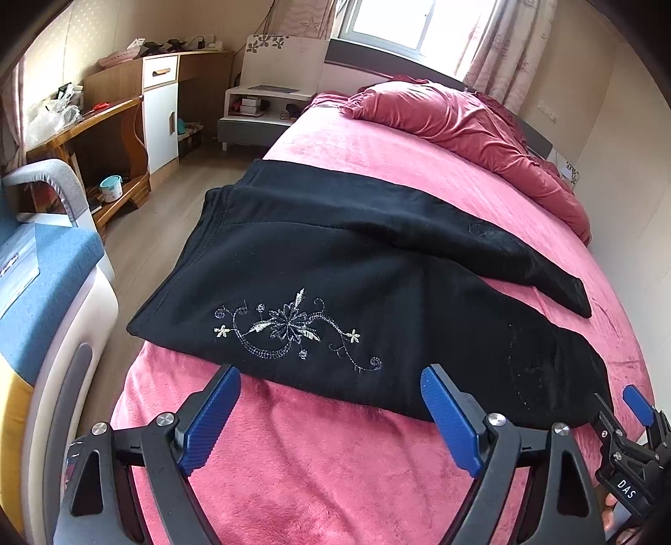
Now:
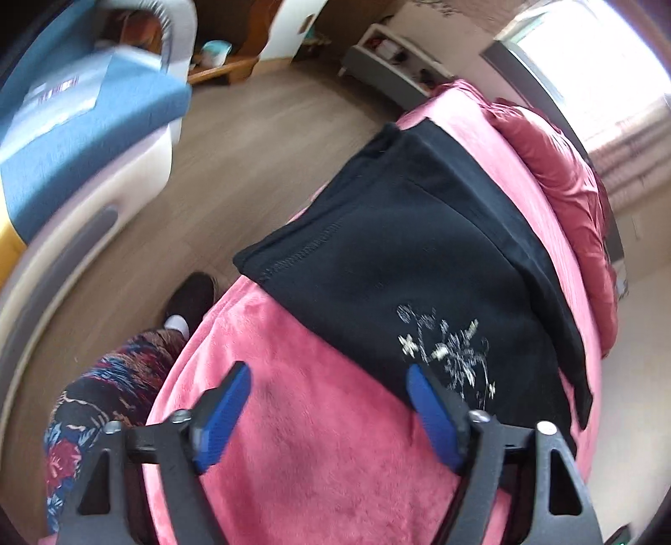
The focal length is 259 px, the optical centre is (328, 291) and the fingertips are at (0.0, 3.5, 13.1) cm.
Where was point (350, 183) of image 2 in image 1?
[185, 252]
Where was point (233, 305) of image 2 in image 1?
[138, 357]
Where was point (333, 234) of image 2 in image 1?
[172, 288]
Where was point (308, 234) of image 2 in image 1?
[159, 295]
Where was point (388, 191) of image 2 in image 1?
[208, 242]
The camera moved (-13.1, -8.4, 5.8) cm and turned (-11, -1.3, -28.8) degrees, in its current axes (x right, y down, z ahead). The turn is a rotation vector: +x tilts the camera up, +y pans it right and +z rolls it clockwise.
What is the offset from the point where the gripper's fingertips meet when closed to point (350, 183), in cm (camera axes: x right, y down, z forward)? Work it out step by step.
Match in image 1: (185, 252)
Lens distortion: too large to triangulate
Estimated depth ≈ 20.6 cm
Right of the camera ≈ 1.9 cm
Down from the camera ≈ -9.2 cm
Offset = (right, down, depth) − fingertips = (1.9, -9.2, 20.6) − (0.0, 3.5, 13.1) = (1.9, -12.7, 7.5) cm
If I closed now, would that point be between the fingertips? no
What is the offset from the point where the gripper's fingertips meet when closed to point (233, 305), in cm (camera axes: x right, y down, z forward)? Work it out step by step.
Match in image 1: (138, 357)
Lens distortion: too large to triangulate
Estimated depth ≈ 15.9 cm
Right of the camera ≈ -6.1 cm
Down from the camera ≈ 0.9 cm
Offset = (right, down, depth) − fingertips = (-6.1, 0.9, 15.9) − (0.0, 3.5, 13.1) = (-6.1, -2.6, 2.8) cm
If I closed now, would that point be between the fingertips? no
